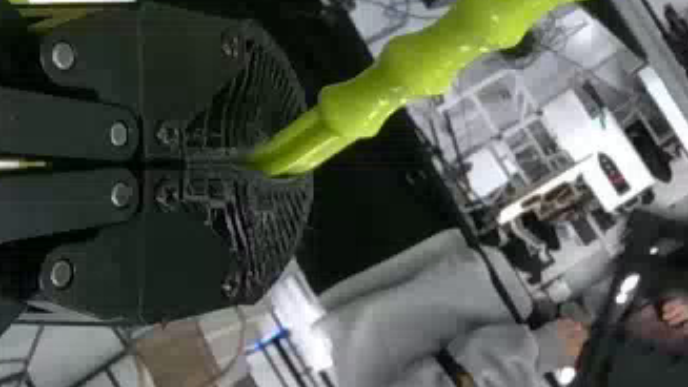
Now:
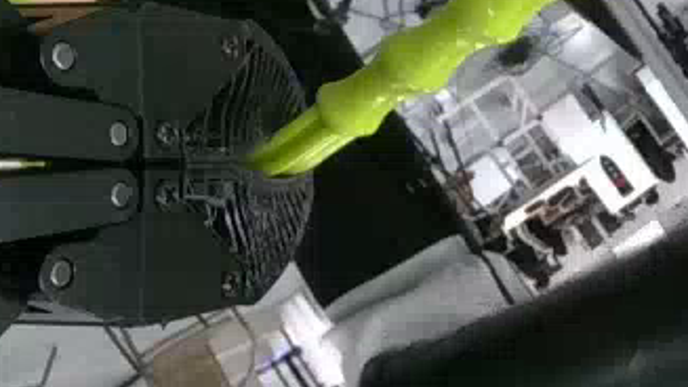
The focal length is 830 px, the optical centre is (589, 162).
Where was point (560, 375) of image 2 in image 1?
moved
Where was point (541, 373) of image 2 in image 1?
moved
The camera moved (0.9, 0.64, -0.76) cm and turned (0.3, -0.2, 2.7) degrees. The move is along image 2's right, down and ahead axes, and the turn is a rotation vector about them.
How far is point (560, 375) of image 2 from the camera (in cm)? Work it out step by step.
Same point in image 1: it moved, so can't triangulate
Depth by eye ~ 33.8 cm
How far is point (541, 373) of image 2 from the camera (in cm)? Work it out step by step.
Same point in image 1: it moved, so can't triangulate
Depth by eye ~ 34.0 cm
